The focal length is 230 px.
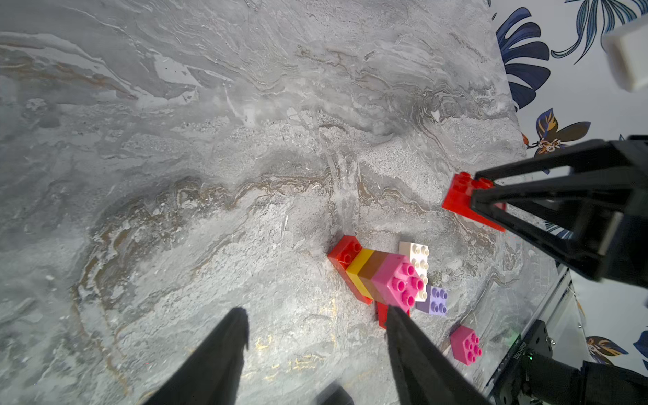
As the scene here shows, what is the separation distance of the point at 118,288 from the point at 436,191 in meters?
0.374

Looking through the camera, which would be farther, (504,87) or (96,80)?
(504,87)

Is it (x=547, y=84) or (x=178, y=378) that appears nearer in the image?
(x=178, y=378)

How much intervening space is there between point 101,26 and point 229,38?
3.69 inches

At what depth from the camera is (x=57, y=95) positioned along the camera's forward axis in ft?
0.490

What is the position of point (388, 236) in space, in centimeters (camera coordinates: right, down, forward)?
(8.0, 3.9, 29.5)

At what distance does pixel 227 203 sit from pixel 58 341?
0.429 ft

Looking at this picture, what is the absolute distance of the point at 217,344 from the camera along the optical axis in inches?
2.98

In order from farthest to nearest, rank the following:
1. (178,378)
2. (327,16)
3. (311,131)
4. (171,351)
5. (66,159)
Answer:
(327,16), (311,131), (171,351), (66,159), (178,378)

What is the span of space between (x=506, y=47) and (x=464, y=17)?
0.202 m

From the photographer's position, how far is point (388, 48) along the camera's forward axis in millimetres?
320

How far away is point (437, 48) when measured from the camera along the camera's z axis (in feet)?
1.249

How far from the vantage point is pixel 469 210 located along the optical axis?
21.5cm

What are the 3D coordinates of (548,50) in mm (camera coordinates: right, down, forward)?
(484, -308, 495)

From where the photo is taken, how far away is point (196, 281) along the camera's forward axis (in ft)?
0.614

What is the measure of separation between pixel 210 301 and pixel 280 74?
212mm

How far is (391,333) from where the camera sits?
95mm

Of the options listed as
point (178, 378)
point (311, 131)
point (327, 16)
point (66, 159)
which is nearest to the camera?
point (178, 378)

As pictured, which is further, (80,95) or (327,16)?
(327,16)

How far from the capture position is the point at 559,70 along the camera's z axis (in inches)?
19.28

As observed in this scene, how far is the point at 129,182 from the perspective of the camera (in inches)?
6.61

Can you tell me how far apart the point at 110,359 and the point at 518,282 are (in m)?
0.599

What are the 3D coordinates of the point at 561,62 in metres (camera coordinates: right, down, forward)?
(0.500, -0.276, 0.486)
